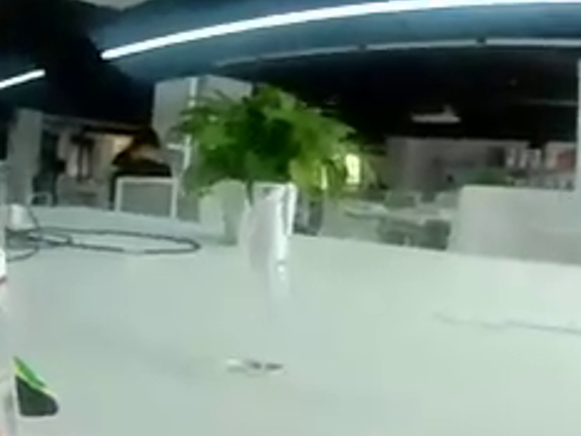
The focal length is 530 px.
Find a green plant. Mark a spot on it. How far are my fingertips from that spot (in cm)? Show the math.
Where the fingertips would meet: at (409, 431), depth ≈ 12.8 cm
Green plant: at (258, 135), depth ≈ 91.1 cm
Ahead = object depth - fingertip depth = 91.1 - 12.8 = 78.3 cm
Right of the fingertips ≈ -19.9 cm
Down from the fingertips ≈ -19.5 cm
Straight-line distance = √(ahead² + right² + down²) = √(78.3² + (-19.9)² + (-19.5)²) = 83.1 cm
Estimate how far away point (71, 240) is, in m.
0.88
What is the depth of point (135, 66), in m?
4.86
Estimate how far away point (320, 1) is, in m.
4.05
